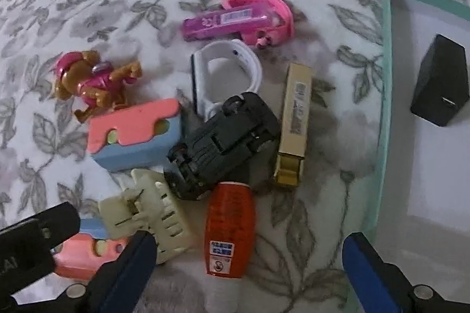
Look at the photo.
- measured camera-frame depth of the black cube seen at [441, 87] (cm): 13.8
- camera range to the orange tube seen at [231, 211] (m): 0.149
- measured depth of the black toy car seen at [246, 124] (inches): 6.0
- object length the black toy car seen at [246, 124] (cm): 7.4
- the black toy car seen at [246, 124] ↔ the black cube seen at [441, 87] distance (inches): 4.8
